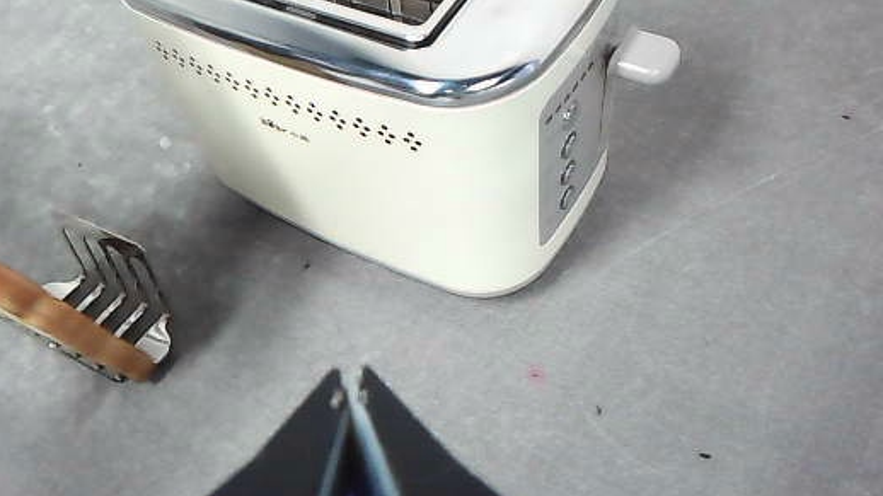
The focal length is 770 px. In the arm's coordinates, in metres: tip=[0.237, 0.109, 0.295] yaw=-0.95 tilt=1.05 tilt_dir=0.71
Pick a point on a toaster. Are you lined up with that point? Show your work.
Toaster: at (389, 87)
Spot straight below the gripper: below the image
Gap right in the image ≈ 0.000 m
Gap up in the image ≈ 0.200 m
Image right, in the arm's axes = (cos(yaw), sin(yaw)) = (cos(-0.95), sin(-0.95)) = (0.582, -0.813)
Image up, in the arm's axes = (-sin(yaw), cos(yaw)) = (0.813, 0.582)
Move = gap right × image right + gap up × image up = 0.000 × (0.582, -0.813) + 0.200 × (0.813, 0.582) = (0.163, 0.116) m
New position = tip + move = (0.237, 0.109) + (0.163, 0.116) = (0.400, 0.225) m
Distance to move = √(0.163² + 0.116²) = 0.200 m
Lined up (within 0.02 m)? 0.200 ≥ 0.02, so no
